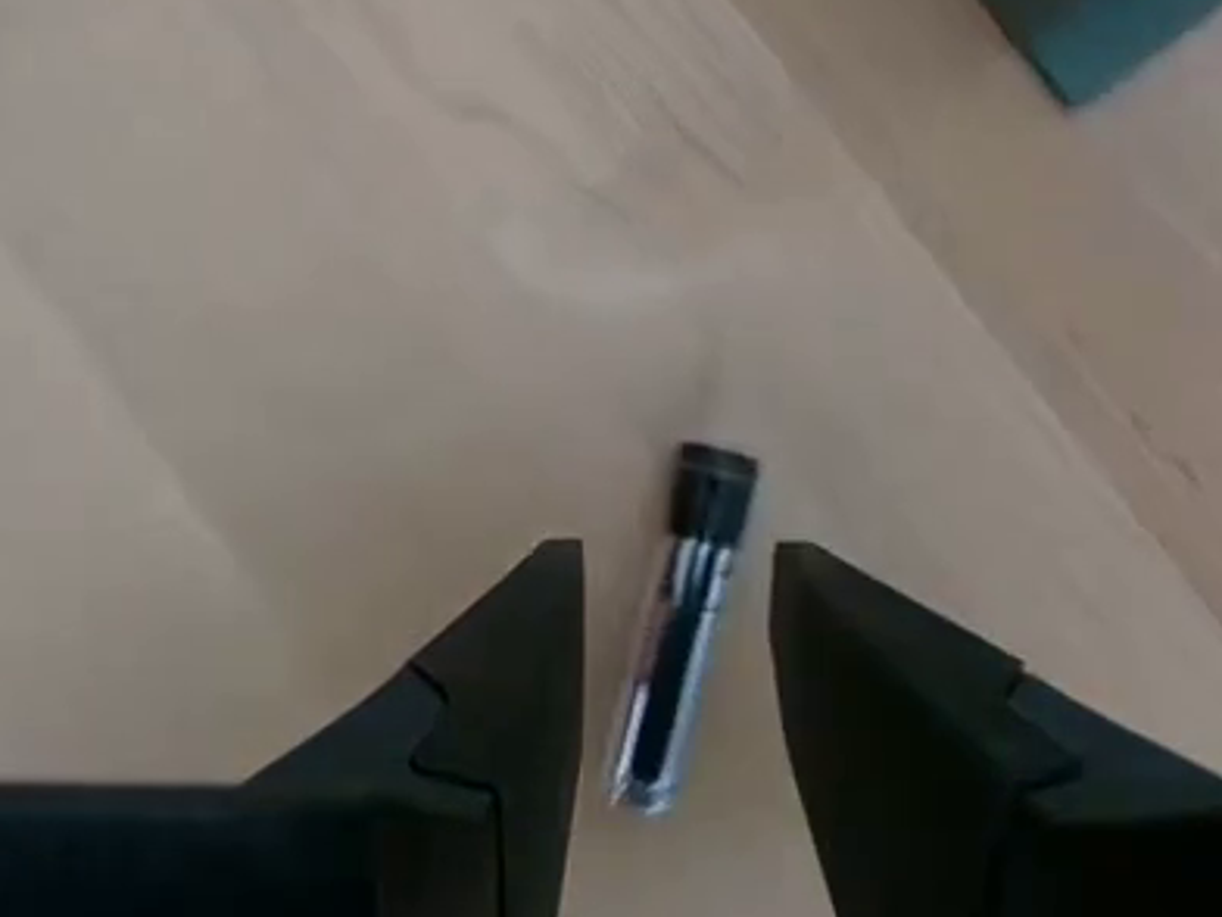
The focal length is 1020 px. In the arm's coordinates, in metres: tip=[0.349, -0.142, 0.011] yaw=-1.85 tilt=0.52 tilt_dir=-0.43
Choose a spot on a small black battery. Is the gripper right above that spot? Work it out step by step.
Small black battery: at (684, 609)
Going straight down, the gripper lands at: (676, 569)
Offset right in the image ≈ 0.001 m
Offset up in the image ≈ -0.005 m
Image right, in the arm's axes = (cos(yaw), sin(yaw)) = (cos(-1.85), sin(-1.85)) = (-0.276, -0.961)
Image up, in the arm's axes = (-sin(yaw), cos(yaw)) = (0.961, -0.276)
Move = offset right × image right + offset up × image up = 0.001 × (-0.276, -0.961) + (-0.005) × (0.961, -0.276) = (-0.005, 0.000) m
Target = tip + move = (0.349, -0.142) + (-0.005, 0.000) = (0.344, -0.142) m
Length of the move = √((-0.005)² + 0.000²) = 0.005 m
Lined up (within 0.02 m)? 0.005 < 0.02, so yes
